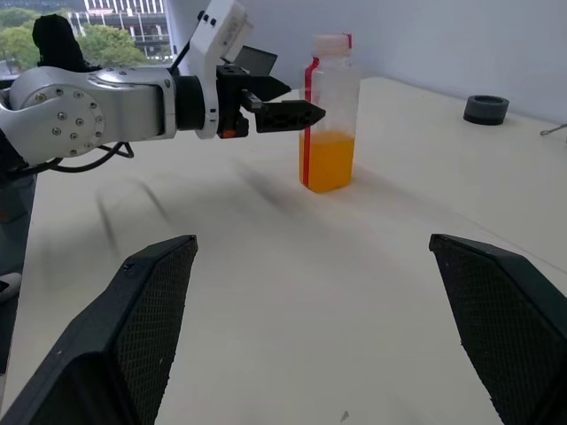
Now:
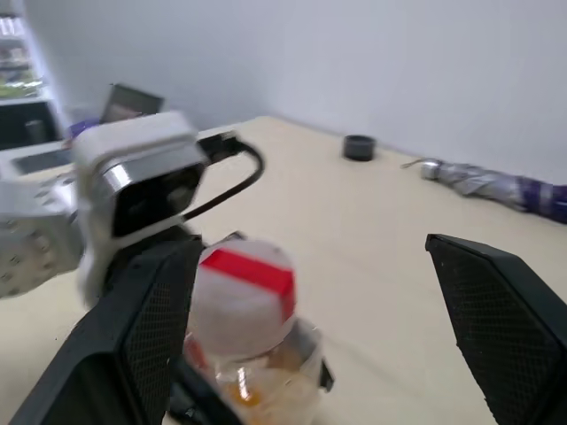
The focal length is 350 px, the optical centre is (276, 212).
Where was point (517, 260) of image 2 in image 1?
on the gripper
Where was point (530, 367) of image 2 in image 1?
on the gripper
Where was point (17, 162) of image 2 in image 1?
hidden
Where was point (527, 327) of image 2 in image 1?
on the gripper
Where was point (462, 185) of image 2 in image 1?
out of view
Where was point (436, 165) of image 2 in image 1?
out of view
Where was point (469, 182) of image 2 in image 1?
out of view
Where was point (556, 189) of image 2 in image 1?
out of view
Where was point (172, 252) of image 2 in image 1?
on the gripper
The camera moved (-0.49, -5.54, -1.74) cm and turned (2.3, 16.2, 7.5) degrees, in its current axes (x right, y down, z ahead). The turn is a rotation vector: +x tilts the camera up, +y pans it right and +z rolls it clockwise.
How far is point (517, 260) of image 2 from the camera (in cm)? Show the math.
Match in image 1: it moves with the camera, so can't triangulate
Depth ≈ 7.5 cm
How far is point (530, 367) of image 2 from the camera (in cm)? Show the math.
Match in image 1: it moves with the camera, so can't triangulate
Depth ≈ 6.3 cm
